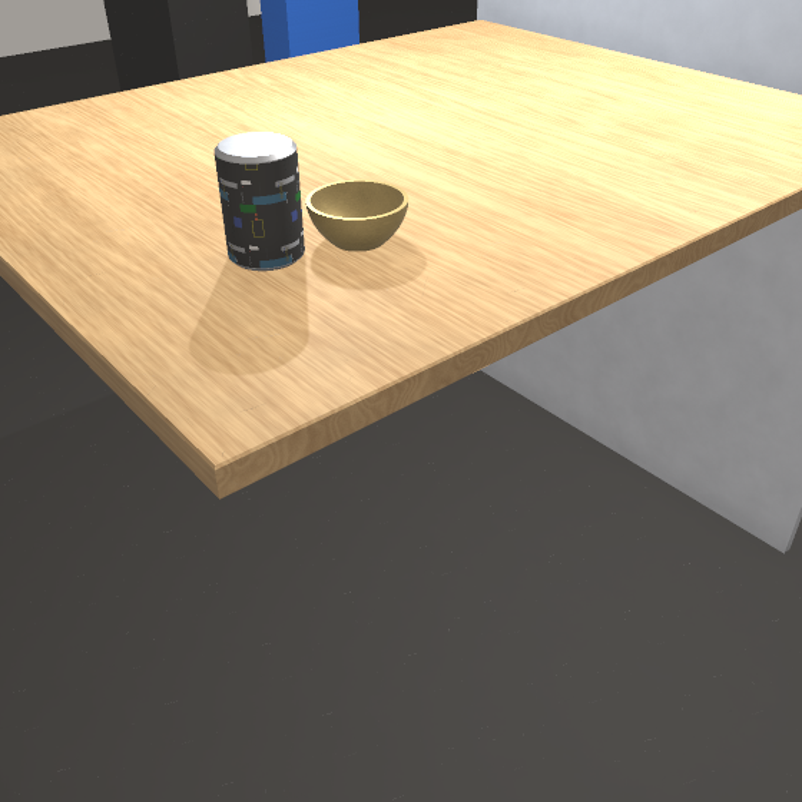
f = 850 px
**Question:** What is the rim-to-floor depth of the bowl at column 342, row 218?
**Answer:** Approx. 41 mm

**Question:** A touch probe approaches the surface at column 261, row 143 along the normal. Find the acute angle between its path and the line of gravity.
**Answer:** Approx. 0°

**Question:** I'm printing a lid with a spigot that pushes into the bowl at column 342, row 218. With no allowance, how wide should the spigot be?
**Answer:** Approx. 92 mm

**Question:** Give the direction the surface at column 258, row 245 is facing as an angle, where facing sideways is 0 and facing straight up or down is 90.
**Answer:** Approx. 0°

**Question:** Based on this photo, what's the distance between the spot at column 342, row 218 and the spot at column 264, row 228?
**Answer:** Approx. 74 mm

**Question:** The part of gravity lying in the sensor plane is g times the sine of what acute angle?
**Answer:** Approx. 54°

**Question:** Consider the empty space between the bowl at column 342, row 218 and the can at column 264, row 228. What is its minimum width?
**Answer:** Approx. 7 mm

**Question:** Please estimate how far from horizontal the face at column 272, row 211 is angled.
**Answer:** Approx. 90°

